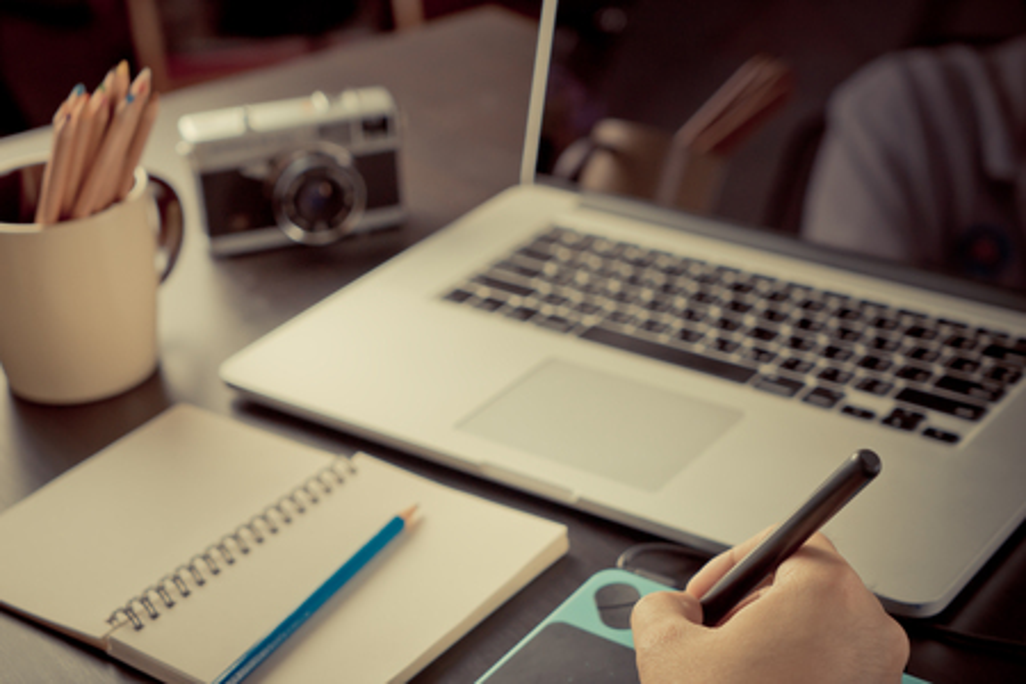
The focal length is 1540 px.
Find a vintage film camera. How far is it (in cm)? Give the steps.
Pixel: (295, 169)
Edge pixels: (197, 183), (397, 156)
Size in pixels = sqrt((397 - 197)^2 + (183 - 156)^2) = 202 px
Actual size: about 11.6 cm
Depth = focal length * actual size / size in pixels = 1540 * 11.6 / 202 = 88.4 cm
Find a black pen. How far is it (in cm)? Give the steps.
Pixel: (790, 534)
Edge pixels: (703, 619), (874, 454)
Size in pixels = sqrt((874 - 703)^2 + (619 - 454)^2) = 238 px
Actual size: about 8.6 cm
Depth = focal length * actual size / size in pixels = 1540 * 8.6 / 238 = 55.6 cm
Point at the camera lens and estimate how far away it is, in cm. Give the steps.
Pixel: (318, 197)
Edge pixels: (292, 238), (343, 151)
Size in pixels = sqrt((343 - 292)^2 + (238 - 151)^2) = 101 px
Actual size: about 5.8 cm
Depth = focal length * actual size / size in pixels = 1540 * 5.8 / 101 = 88.4 cm
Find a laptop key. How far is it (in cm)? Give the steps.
Pixel: (671, 354)
Edge pixels: (584, 331), (753, 375)
Size in pixels = sqrt((753 - 584)^2 + (375 - 331)^2) = 175 px
Actual size: about 8.4 cm
Depth = focal length * actual size / size in pixels = 1540 * 8.4 / 175 = 73.9 cm
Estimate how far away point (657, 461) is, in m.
0.682
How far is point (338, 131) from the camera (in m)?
0.881
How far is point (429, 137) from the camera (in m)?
1.064
